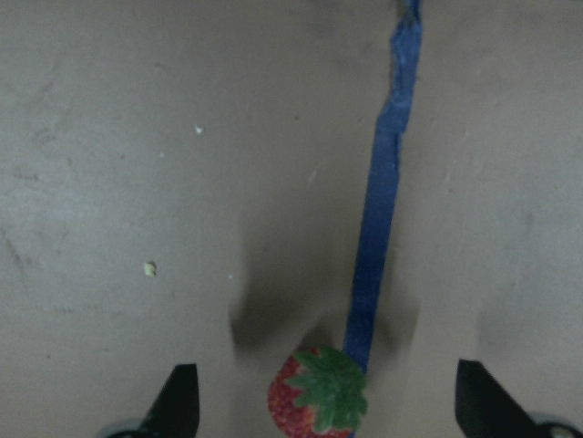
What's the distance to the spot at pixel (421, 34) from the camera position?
12 centimetres
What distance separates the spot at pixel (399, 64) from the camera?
13 centimetres
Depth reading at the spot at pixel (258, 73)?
13 centimetres
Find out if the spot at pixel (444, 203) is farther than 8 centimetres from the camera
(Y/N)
Y
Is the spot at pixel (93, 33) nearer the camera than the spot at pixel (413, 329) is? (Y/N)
Y
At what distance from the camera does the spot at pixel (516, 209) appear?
14 centimetres
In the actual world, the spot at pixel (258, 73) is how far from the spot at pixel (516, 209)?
10 centimetres
